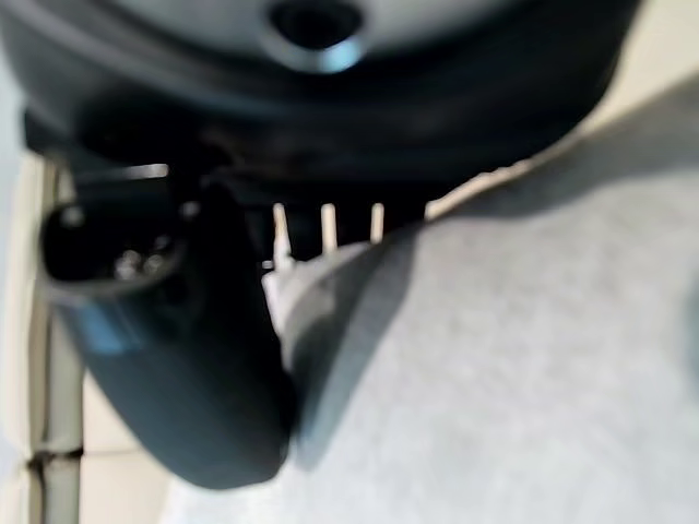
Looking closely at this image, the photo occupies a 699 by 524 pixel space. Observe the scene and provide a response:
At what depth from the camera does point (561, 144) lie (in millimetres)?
73

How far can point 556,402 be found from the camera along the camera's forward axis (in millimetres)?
64

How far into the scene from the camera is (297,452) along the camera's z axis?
3.70 inches

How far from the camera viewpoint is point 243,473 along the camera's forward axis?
0.089m

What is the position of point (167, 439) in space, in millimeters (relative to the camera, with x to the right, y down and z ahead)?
(-41, 37, 74)

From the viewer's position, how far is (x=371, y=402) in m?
0.085

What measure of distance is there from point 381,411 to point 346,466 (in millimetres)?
17

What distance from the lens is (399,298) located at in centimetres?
8.8

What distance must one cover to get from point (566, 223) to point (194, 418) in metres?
0.091

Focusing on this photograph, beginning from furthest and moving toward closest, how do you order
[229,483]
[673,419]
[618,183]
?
[229,483] > [618,183] > [673,419]

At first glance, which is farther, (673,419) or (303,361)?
(303,361)

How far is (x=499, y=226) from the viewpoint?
0.258ft

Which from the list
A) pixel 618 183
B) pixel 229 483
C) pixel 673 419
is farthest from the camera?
pixel 229 483

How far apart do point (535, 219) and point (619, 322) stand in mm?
27

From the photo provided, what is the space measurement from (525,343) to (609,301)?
0.018 meters

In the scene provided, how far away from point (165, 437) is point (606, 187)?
0.358ft

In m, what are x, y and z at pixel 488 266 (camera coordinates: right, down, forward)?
(0.033, -0.002, 0.078)

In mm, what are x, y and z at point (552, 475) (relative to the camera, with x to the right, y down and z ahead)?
(40, 39, 63)

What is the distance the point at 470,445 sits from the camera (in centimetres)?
7.8

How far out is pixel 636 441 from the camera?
4.7 centimetres

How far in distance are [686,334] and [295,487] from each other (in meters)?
0.099

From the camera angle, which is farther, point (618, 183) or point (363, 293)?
point (363, 293)

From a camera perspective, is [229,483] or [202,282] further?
[229,483]
